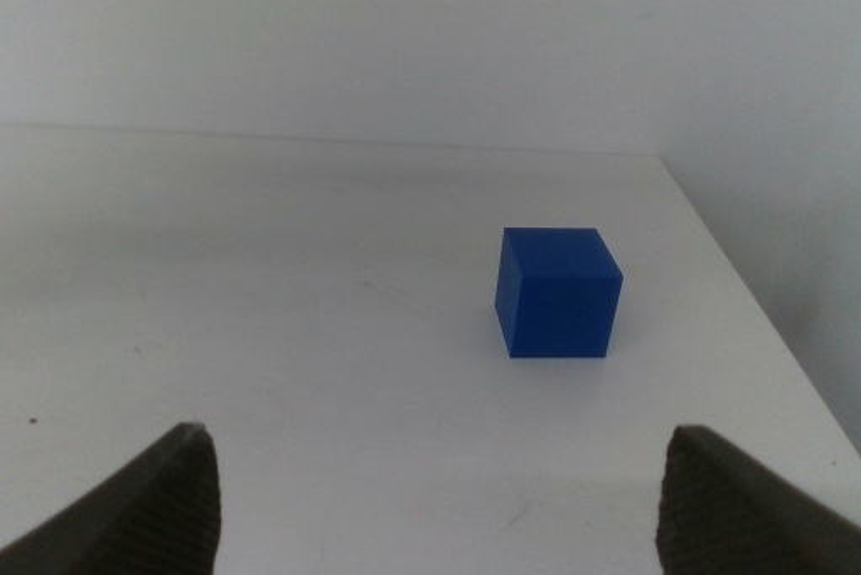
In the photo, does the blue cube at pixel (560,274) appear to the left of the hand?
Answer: No
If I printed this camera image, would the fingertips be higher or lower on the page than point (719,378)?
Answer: Lower.
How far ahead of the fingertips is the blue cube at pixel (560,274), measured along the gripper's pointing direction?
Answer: Approximately 25.6 cm.
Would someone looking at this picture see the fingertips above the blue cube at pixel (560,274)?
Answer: No.
